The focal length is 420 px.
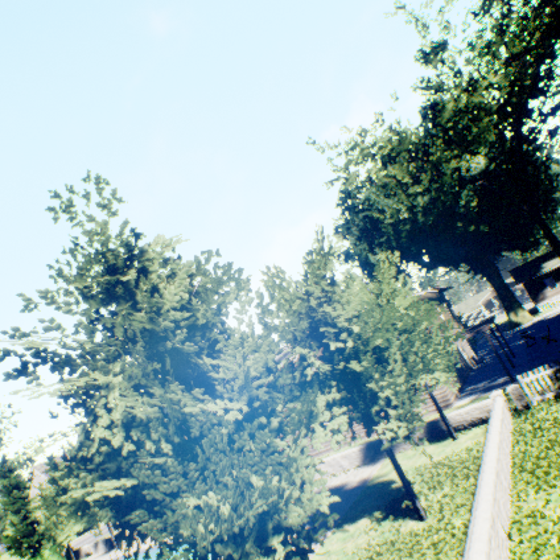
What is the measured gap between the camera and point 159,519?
491 cm

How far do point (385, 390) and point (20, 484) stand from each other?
5031cm

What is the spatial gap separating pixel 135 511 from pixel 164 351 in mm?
2358

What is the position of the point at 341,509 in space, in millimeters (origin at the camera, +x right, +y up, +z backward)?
(2165, -8219, -14416)

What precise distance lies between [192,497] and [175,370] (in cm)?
202

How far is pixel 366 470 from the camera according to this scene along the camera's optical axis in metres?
18.1

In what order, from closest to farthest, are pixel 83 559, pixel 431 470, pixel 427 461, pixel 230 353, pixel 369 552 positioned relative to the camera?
pixel 230 353 → pixel 369 552 → pixel 431 470 → pixel 427 461 → pixel 83 559

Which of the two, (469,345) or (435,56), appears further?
(469,345)

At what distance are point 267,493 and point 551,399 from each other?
52.1 feet

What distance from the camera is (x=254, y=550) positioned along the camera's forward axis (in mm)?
4729

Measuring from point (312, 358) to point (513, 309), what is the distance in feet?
165

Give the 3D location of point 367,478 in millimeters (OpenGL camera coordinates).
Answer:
(3546, -8191, -16799)

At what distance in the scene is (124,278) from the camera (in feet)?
18.7

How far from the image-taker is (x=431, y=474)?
45.9 feet

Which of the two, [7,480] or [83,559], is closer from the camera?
[83,559]

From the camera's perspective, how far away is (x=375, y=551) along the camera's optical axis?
9998mm

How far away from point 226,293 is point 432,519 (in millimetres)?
8591

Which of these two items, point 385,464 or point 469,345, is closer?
point 385,464

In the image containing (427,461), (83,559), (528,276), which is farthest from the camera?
(528,276)

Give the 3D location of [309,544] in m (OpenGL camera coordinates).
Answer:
(0.42, -3.76, -5.60)

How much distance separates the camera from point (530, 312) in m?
67.2

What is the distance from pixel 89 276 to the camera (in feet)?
17.7

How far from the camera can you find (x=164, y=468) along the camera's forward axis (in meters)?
5.26
